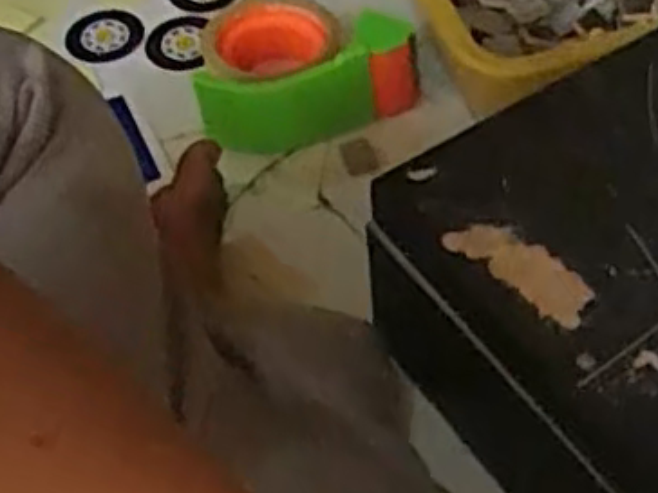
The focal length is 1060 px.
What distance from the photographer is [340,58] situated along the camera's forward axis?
0.686 meters

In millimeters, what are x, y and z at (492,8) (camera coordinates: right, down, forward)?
(113, -165, 727)

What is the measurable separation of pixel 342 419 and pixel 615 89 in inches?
8.74

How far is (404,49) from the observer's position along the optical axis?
0.697 m

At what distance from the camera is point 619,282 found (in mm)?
474

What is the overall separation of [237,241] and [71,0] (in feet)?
0.925

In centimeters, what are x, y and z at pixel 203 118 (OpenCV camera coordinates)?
(-8.4, -8.6, 71.7)

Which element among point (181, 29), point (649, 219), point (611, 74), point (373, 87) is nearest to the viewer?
point (649, 219)

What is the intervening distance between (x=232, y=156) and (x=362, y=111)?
0.093 metres

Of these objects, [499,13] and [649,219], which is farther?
[499,13]

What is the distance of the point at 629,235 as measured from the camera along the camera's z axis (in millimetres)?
484

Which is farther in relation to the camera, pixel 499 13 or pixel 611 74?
pixel 499 13

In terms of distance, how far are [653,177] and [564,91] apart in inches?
2.96

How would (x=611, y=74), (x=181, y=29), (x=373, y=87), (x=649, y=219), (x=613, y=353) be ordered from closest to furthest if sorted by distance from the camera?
(x=613, y=353) < (x=649, y=219) < (x=611, y=74) < (x=373, y=87) < (x=181, y=29)

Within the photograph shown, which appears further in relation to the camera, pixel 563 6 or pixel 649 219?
pixel 563 6

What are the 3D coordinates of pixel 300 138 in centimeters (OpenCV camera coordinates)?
(-1.9, -7.4, 72.1)

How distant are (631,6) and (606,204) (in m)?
0.264

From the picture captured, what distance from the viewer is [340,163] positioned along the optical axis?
705 millimetres

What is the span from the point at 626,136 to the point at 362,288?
0.203 metres

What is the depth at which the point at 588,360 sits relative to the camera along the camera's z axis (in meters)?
0.444

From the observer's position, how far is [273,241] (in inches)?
26.95

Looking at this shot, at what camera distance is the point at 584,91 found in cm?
55.1

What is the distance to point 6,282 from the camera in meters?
0.308
